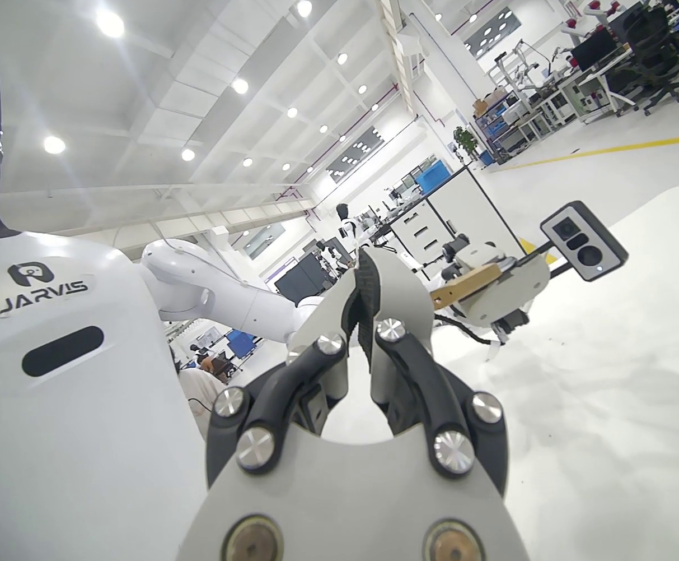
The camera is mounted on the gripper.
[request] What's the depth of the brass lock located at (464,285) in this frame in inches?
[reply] 6.6 in
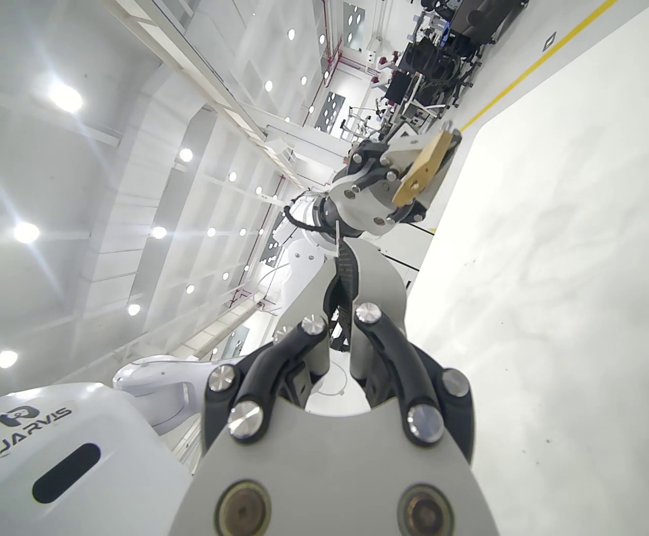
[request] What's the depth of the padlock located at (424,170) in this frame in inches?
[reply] 6.0 in
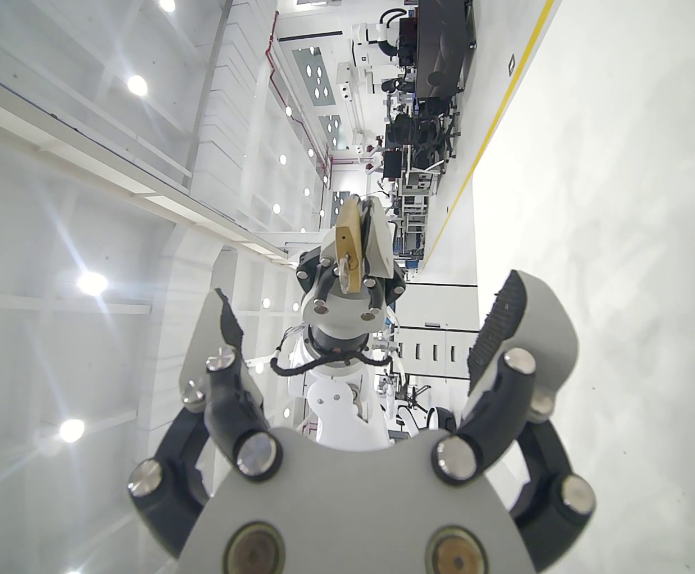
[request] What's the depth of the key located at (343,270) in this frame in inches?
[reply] 6.2 in
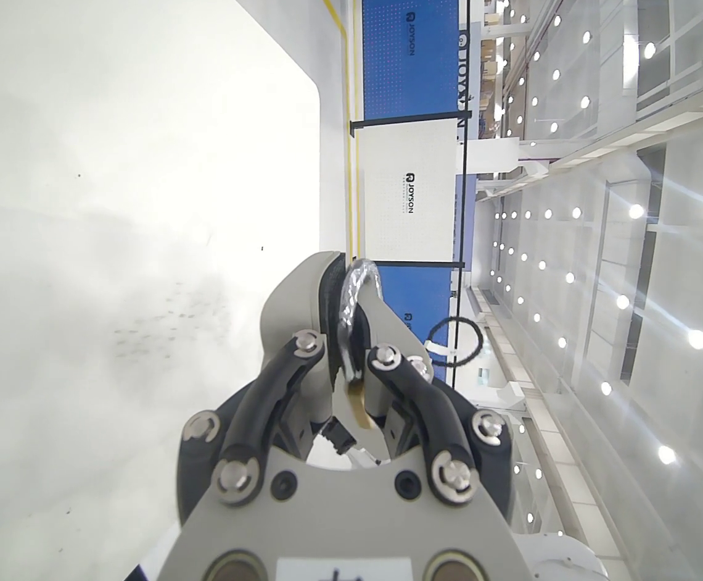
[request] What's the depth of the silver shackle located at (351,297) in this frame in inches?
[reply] 4.5 in
